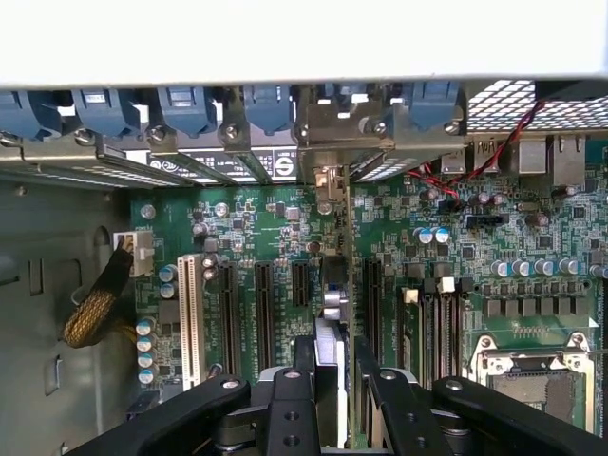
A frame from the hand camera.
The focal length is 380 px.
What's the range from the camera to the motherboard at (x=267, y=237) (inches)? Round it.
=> 8
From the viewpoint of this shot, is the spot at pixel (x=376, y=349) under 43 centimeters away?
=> yes
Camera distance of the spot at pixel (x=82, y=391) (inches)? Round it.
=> 7
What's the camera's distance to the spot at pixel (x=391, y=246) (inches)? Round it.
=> 8
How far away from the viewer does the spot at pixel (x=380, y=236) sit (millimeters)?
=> 215
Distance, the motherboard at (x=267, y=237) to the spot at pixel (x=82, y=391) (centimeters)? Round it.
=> 12
